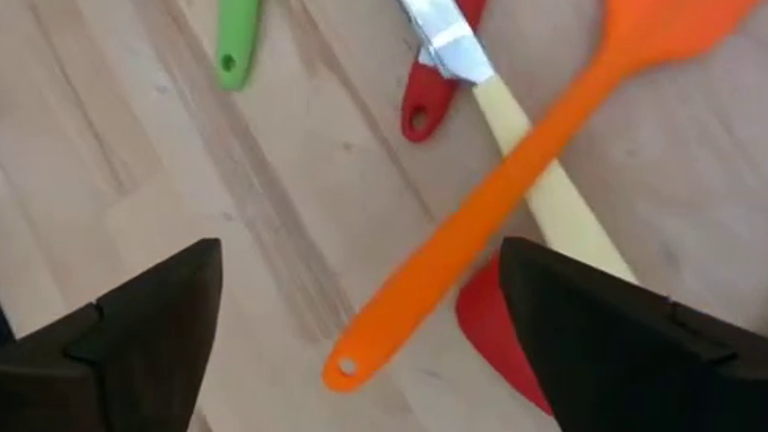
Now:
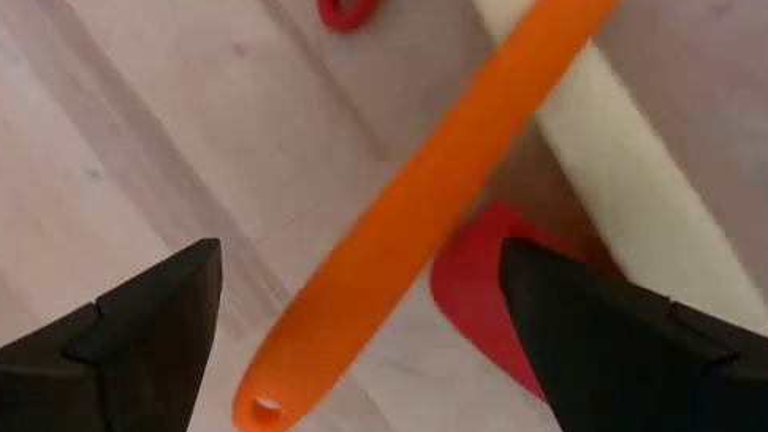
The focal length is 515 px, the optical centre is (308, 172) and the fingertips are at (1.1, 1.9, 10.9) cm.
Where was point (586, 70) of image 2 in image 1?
[554, 174]
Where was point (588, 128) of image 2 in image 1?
[556, 209]
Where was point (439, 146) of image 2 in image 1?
[469, 208]
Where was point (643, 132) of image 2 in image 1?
[587, 214]
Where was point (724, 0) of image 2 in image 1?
[635, 147]
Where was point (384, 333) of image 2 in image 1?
[426, 323]
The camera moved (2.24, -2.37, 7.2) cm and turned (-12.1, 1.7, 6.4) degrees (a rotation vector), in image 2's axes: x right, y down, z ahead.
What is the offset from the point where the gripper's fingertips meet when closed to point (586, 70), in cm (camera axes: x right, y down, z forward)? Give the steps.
Same point in image 1: (554, 174)
Lens distortion: small
Corrected for the turn = (554, 174) rotated by (12.1, -1.7, -6.4) degrees = (534, 37)
Disparity in x = 534 − 586 = -52 px
Pixels from centre = 534 − 308 = 226 px
Depth = (focal length × move right − pixels from centre × move ahead) / disparity = (515 × 2.24 − 226 × 7.2) / (-52) = (1153.6 − 1627.2) / (-52) = -473.6 / (-52) = 9.1 cm
Right of the camera = (x − centre x) × depth / focal length = (586 − 308) × 9.1 / 515 = 4.9 cm
Down from the camera = (y − centre y) × depth / focal length = (70 − 172) × 9.1 / 515 = -1.8 cm
From the fingertips = (right, down, depth) − fingertips = (4.9, -1.8, 9.1) − (1.1, 1.9, 10.9) = (3.8, -3.7, -1.8) cm
Between the fingers? no
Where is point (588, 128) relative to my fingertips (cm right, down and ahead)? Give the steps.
Same point in image 1: (556, 209)
Lens distortion: small
Corrected for the turn = (556, 209) rotated by (12.1, -1.7, -6.4) degrees = (537, 73)
Disparity in y = 73 − 128 = -55 px
Pixels from centre = 73 − 172 = -99 px
Depth = (focal length × move down − pixels from centre × move ahead) / disparity = (515 × (-2.37) − (-99) × 7.2) / (-55) = (-1220.55 − (-712.8)) / (-55) = -507.75 / (-55) = 9.2 cm
Right of the camera = (x − centre x) × depth / focal length = (588 − 308) × 9.2 / 515 = 5.0 cm
Down from the camera = (y − centre y) × depth / focal length = (128 − 172) × 9.2 / 515 = -0.8 cm
From the fingertips = (right, down, depth) − fingertips = (5.0, -0.8, 9.2) − (1.1, 1.9, 10.9) = (3.9, -2.7, -1.7) cm
Between the fingers? no
